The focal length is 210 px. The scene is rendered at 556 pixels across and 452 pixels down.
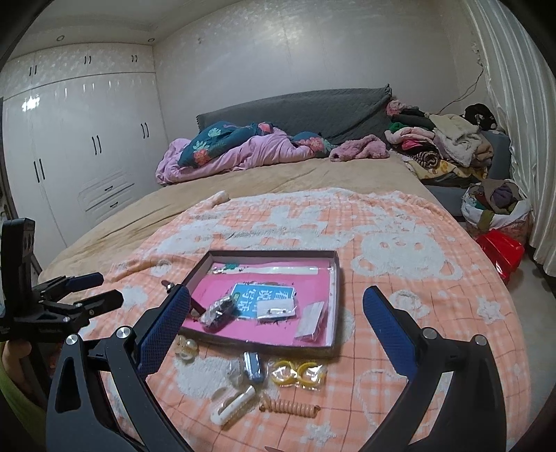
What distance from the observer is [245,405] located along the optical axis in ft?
0.687

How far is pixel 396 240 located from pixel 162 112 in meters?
3.258

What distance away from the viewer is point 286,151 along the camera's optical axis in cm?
151.3

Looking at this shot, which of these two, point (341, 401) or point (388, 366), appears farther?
point (388, 366)

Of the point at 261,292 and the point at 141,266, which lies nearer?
the point at 261,292

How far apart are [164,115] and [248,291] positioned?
311.2 centimetres

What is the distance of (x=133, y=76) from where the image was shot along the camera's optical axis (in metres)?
1.806

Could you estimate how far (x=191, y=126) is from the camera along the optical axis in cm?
244.2

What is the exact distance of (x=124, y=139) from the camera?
1953 millimetres

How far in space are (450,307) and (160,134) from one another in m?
3.308

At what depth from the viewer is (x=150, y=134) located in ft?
7.633

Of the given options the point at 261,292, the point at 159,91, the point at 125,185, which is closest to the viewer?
the point at 261,292

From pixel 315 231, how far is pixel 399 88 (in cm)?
201.7

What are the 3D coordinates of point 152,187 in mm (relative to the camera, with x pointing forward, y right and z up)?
(2469, -1646, 546)

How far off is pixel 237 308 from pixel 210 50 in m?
2.890

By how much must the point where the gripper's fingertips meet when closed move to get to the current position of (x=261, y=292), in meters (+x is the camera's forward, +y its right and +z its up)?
(0.267, -0.029, -0.086)

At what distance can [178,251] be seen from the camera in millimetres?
592

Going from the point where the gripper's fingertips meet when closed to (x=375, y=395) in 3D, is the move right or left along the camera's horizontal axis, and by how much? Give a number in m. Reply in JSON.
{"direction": "right", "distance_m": 0.125}

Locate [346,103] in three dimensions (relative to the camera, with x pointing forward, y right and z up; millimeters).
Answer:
(1709, 670, 1199)

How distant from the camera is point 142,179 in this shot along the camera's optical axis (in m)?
2.303

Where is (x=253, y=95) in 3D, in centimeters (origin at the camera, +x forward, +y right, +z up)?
(205.7, -25.9, 149.5)

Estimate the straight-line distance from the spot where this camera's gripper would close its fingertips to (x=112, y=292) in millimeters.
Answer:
154

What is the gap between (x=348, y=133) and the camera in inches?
70.65

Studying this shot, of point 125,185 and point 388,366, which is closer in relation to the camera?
point 388,366

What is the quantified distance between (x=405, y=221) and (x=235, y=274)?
489mm

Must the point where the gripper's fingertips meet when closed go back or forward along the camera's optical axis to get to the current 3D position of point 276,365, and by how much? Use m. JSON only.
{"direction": "forward", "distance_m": 0.126}

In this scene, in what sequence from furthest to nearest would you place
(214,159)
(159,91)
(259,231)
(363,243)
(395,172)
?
(159,91), (214,159), (395,172), (259,231), (363,243)
